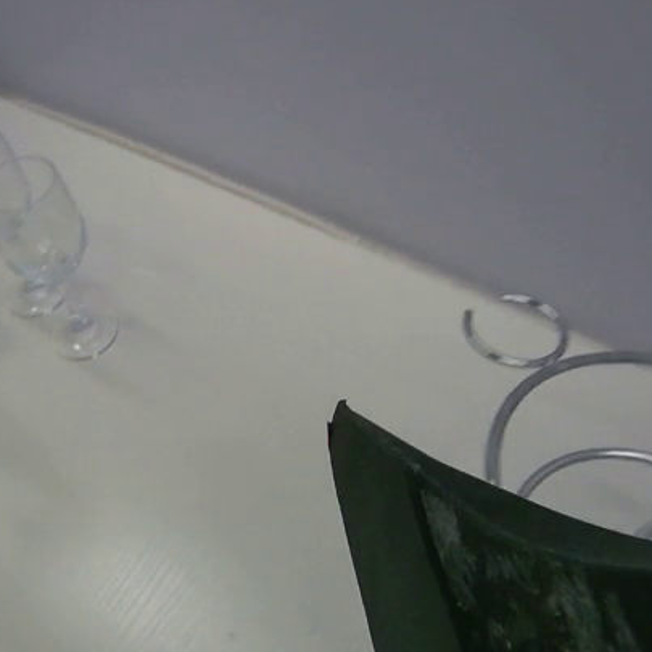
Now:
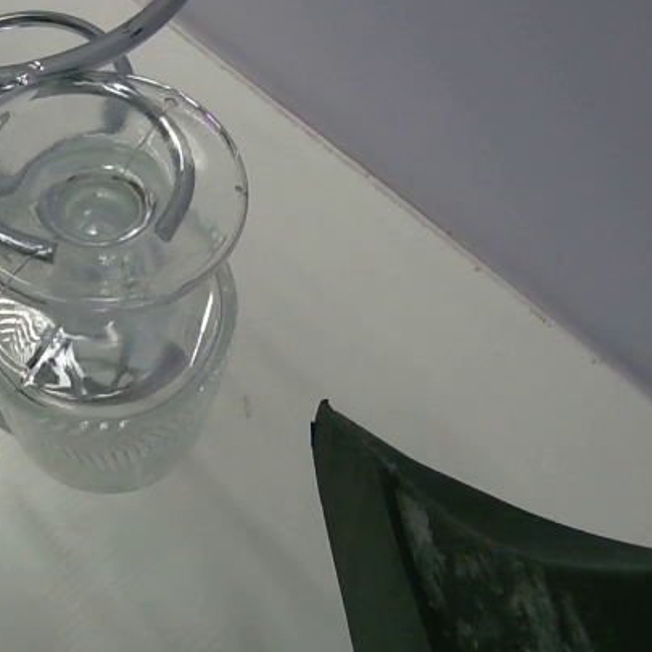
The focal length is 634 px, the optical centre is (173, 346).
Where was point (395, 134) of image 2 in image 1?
[637, 323]
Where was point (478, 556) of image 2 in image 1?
on the gripper
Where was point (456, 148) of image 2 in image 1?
out of view
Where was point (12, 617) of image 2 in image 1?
out of view
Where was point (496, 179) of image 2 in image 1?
out of view
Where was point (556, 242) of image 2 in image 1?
out of view
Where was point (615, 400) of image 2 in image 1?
out of view
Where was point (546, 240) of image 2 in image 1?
out of view
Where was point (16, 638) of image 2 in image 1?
out of view
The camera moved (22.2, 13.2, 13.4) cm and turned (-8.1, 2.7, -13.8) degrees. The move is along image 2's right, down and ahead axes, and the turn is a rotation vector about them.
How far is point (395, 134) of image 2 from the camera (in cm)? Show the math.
In image 1: (637, 323)
Lens distortion: too large to triangulate
Depth ≈ 39.9 cm
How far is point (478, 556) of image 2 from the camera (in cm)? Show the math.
In image 1: it moves with the camera, so can't triangulate
Depth ≈ 7.1 cm
